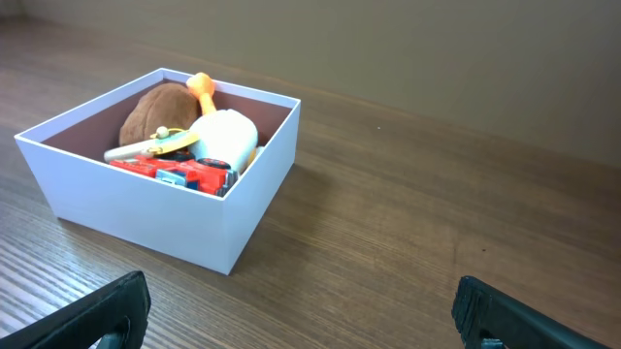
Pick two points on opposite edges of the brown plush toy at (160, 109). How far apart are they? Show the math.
True size ≈ 7.6 cm
Edges: (126, 119), (197, 100)
Size in pixels = sqrt((197 - 126)^2 + (119 - 100)^2) = 73 px
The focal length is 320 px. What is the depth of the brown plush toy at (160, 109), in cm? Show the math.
Distance = focal length * true size / size in pixels = 320 * 7.6 / 73 = 33.3 cm
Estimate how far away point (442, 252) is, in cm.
32.8
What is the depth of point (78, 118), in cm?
30.0
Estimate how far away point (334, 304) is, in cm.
26.6
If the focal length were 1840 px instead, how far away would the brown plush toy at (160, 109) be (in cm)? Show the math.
Distance = focal length * true size / size in pixels = 1840 * 7.6 / 73 = 191.6 cm
